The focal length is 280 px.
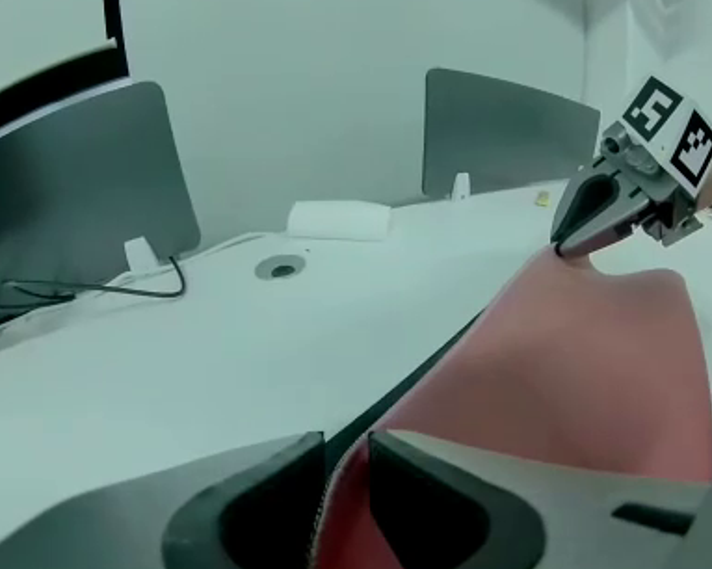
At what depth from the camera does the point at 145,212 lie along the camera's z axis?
1.069 feet

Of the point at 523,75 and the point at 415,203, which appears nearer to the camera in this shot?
the point at 415,203

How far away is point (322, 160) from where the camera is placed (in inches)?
20.58

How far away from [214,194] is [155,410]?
15.40 inches

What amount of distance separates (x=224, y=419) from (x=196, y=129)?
0.492m

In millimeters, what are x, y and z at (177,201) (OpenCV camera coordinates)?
(-246, -117, 342)

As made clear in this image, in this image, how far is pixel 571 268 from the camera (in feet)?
0.882

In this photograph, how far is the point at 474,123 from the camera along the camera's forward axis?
1.666 feet

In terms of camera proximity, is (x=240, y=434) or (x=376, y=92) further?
(x=376, y=92)

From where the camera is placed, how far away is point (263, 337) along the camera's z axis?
0.244 metres

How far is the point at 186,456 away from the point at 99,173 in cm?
36.1

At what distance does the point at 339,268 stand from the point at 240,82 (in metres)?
0.417

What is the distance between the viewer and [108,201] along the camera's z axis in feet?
0.959

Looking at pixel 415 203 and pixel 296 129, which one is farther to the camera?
pixel 415 203

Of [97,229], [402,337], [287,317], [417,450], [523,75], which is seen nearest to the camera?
[417,450]

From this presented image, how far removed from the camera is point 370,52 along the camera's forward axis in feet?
1.732

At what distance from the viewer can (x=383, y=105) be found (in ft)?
1.828

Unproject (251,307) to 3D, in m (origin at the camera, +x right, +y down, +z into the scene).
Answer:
(-0.109, 0.024, 0.282)

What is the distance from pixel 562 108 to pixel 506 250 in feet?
1.993

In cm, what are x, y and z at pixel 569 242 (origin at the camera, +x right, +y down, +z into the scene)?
(21.6, -4.4, 24.8)

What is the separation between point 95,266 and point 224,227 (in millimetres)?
222

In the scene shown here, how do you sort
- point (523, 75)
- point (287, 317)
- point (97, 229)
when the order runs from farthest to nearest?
point (523, 75)
point (97, 229)
point (287, 317)

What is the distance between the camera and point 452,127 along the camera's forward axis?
48.9 cm
